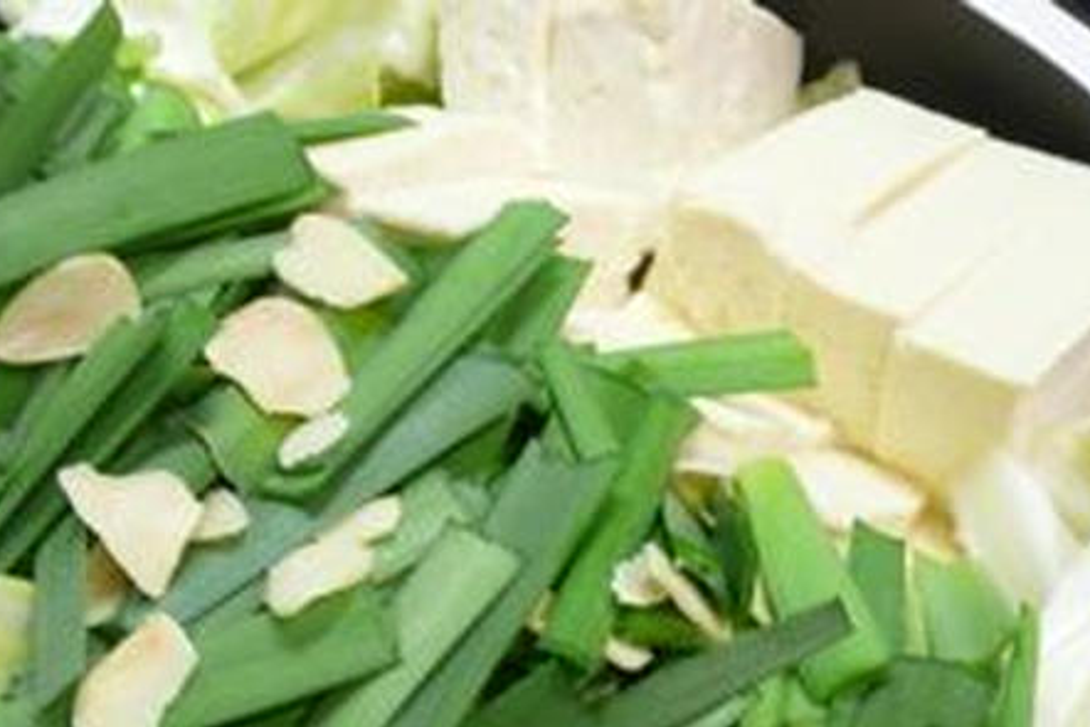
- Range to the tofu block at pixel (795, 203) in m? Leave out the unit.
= 0.569
